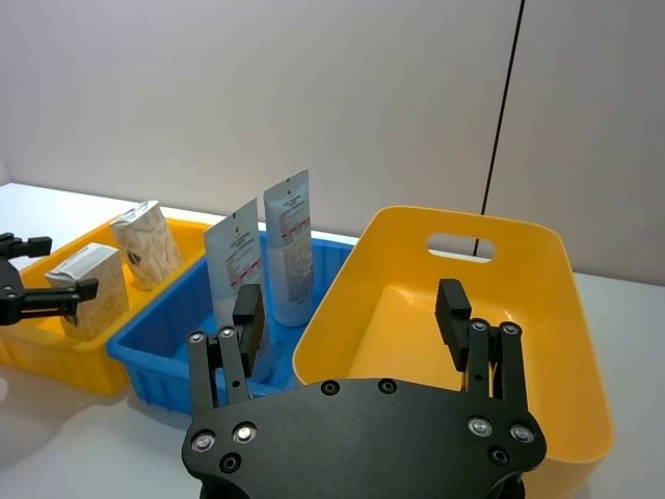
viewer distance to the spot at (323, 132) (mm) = 615
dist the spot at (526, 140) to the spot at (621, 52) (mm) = 133
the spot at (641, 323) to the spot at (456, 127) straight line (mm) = 334
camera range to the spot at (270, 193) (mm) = 368
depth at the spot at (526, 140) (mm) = 537
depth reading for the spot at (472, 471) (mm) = 99
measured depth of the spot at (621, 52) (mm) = 460
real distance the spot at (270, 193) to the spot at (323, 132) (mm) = 279
